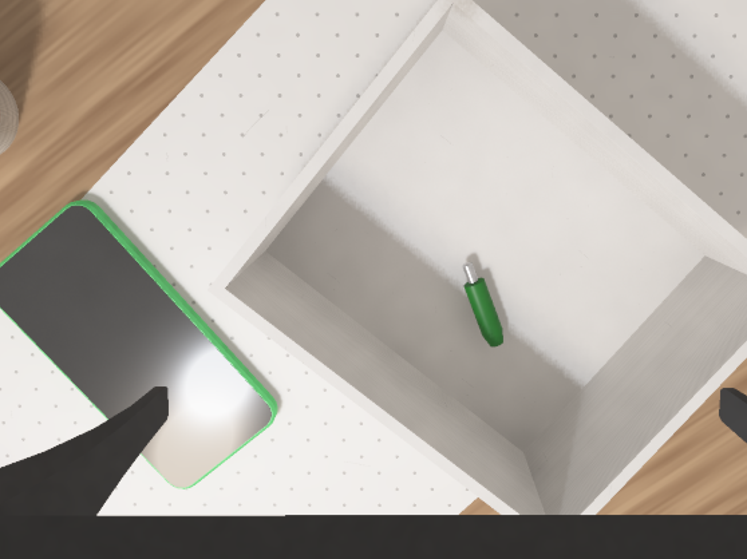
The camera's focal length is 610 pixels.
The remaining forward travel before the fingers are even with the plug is 7.5 inches.
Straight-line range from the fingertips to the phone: 10.1 inches.
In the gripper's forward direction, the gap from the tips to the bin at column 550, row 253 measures 7.9 inches.
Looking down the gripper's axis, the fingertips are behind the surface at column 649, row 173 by 5.0 inches.
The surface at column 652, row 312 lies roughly 9.5 inches from the fingertips.
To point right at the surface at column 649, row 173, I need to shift 3.6 inches right and 1.6 inches up.
